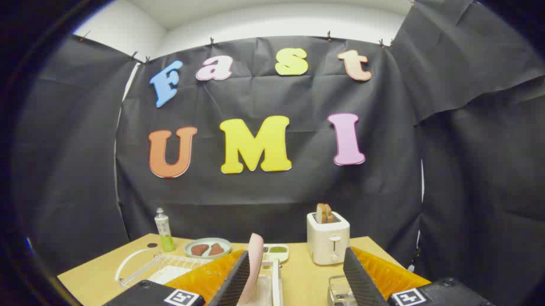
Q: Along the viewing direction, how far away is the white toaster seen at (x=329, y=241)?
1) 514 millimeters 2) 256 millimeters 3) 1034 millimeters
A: 1
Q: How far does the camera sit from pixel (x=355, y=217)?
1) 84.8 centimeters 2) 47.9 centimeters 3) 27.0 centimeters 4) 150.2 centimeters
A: 1
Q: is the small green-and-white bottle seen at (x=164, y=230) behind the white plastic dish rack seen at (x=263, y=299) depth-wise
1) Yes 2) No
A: 1
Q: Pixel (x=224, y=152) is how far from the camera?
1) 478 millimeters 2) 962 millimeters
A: 2
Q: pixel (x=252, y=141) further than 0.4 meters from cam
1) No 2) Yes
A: 2
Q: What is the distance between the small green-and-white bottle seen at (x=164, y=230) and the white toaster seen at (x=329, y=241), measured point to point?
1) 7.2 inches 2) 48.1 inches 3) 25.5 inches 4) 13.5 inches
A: 3
